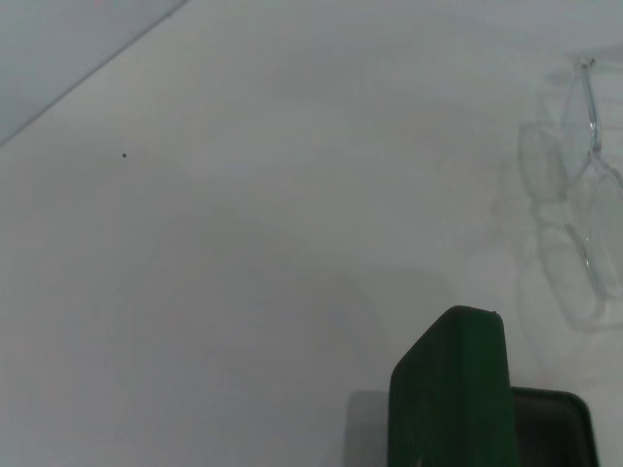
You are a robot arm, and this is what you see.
farther from viewpoint the spot at pixel (545, 109) vs the spot at pixel (106, 301)	the spot at pixel (545, 109)
distance from camera to the spot at pixel (335, 305)	283 mm
viewer distance to the spot at pixel (455, 84)	375 mm
